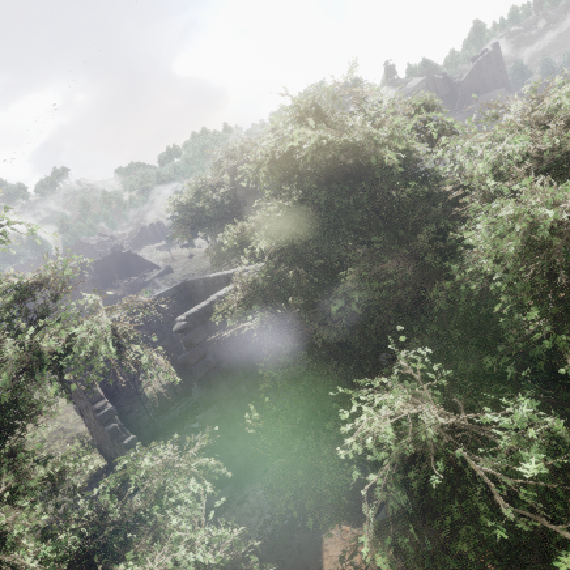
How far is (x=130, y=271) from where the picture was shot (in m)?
55.4

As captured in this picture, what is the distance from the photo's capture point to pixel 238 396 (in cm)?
1185

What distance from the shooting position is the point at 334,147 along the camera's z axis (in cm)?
535

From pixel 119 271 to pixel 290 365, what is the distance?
178ft

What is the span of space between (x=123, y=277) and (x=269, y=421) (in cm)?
5369

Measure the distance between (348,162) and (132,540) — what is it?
4968 millimetres

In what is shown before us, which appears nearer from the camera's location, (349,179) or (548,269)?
(548,269)

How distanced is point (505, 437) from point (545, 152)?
4058 millimetres

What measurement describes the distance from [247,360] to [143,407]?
5899mm

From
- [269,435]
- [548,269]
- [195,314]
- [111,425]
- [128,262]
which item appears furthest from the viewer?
[128,262]

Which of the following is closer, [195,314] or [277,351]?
[277,351]

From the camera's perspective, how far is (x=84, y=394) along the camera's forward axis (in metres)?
12.7

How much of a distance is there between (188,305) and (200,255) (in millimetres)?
39477

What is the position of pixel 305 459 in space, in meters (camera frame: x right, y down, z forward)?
(0.23, 2.10, 5.13)

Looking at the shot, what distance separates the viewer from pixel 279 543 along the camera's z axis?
9220 millimetres

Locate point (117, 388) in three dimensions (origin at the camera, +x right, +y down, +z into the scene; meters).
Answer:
(-6.08, 3.74, 14.95)

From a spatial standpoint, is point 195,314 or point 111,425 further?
point 111,425

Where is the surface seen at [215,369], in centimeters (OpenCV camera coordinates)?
(-191, 227, 1131)

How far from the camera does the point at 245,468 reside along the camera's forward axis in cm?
1176

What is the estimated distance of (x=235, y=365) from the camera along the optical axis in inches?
468

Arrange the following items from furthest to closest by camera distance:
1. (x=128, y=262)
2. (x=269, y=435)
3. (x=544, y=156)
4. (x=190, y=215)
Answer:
1. (x=128, y=262)
2. (x=190, y=215)
3. (x=269, y=435)
4. (x=544, y=156)

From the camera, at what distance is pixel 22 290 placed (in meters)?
6.78

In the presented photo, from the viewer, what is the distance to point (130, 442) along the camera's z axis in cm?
1245
